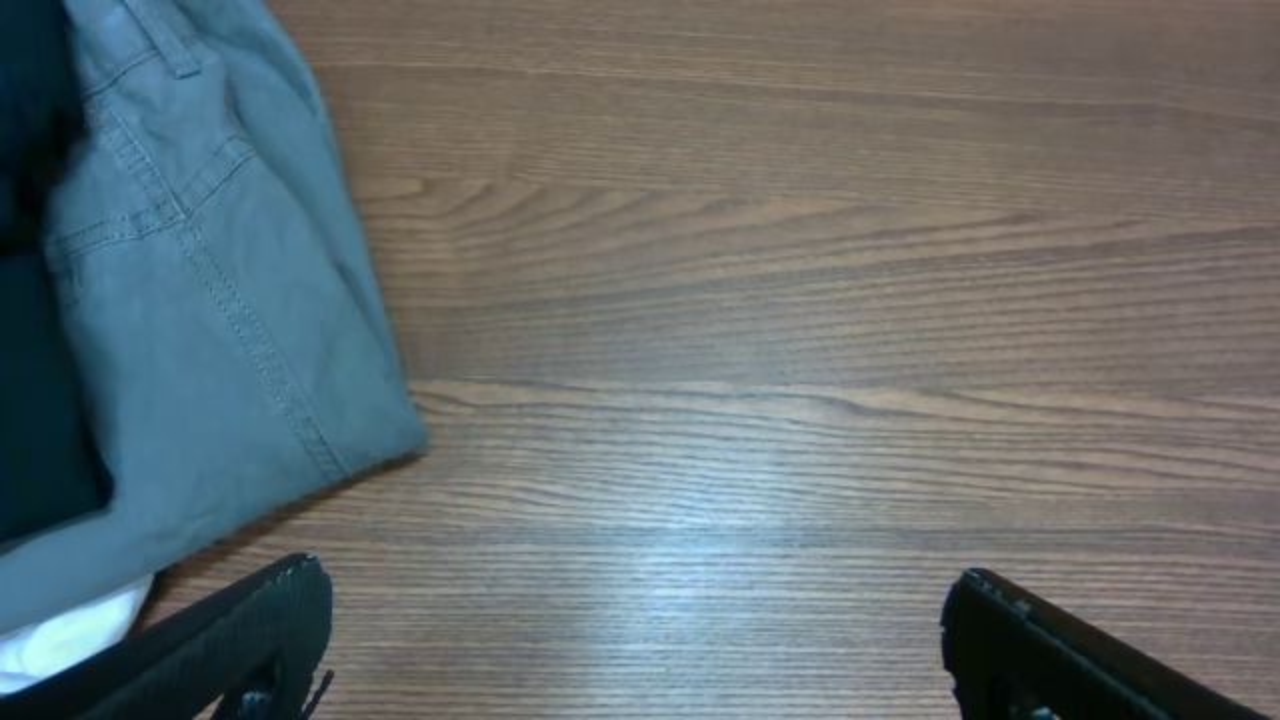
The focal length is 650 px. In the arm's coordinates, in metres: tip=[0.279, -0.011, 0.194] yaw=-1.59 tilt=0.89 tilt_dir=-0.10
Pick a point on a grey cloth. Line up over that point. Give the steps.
Grey cloth: pixel (229, 333)
Spot straight below the gripper: (589, 637)
Offset right in the image: about -0.147 m
Offset up in the image: about 0.106 m
Image right, in the arm's axes = (cos(yaw), sin(yaw)) = (cos(-1.59), sin(-1.59)) = (-0.019, -1.000)
Image up, in the arm's axes = (-sin(yaw), cos(yaw)) = (1.000, -0.019)
Move = offset right * image right + offset up * image up = -0.147 * (-0.019, -1.000) + 0.106 * (1.000, -0.019) = (0.109, 0.145) m
Target = tip + move = (0.279, -0.011) + (0.109, 0.145) = (0.388, 0.134) m
Distance to move = sqrt(0.109^2 + 0.145^2) = 0.181 m
Lined up before the move (within 0.02 m)? 0.181 >= 0.02, so no
